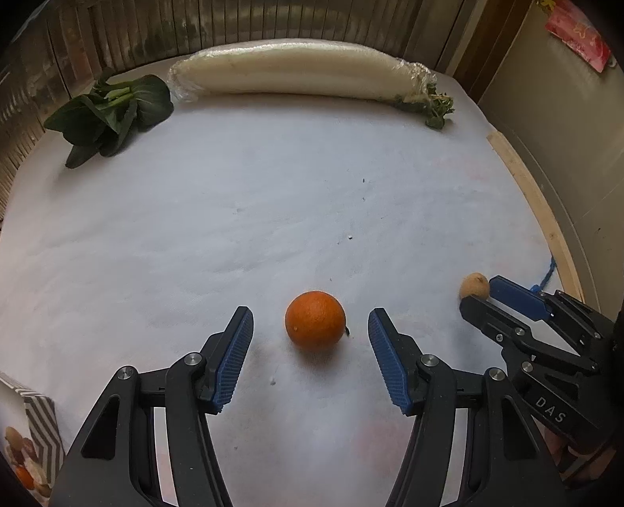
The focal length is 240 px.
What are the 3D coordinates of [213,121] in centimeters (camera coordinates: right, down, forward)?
(-9.8, -13.2, 20.3)

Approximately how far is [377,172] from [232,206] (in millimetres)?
122

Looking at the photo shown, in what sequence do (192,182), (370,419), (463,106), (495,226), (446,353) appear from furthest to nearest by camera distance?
(463,106) > (495,226) > (192,182) > (446,353) > (370,419)

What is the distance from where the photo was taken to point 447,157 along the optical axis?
0.225m

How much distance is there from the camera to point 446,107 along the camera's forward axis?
234mm

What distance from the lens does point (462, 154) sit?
9.20 inches

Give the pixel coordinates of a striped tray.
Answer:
(40,415)

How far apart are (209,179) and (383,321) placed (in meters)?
0.159

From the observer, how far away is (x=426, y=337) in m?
0.143

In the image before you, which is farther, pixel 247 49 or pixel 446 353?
pixel 247 49

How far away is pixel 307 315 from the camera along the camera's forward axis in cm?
11.3

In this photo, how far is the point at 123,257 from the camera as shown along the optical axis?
138 mm

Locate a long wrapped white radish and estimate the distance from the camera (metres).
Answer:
(296, 71), 0.200 metres

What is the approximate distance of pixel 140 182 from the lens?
0.165 m

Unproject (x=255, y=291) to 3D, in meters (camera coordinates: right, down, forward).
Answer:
(-0.034, 0.023, 0.143)

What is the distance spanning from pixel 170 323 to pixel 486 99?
2.412 ft

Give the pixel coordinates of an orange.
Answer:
[315,318]

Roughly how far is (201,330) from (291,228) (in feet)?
0.289

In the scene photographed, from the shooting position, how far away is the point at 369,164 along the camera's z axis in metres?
0.199

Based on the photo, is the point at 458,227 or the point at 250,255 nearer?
the point at 250,255
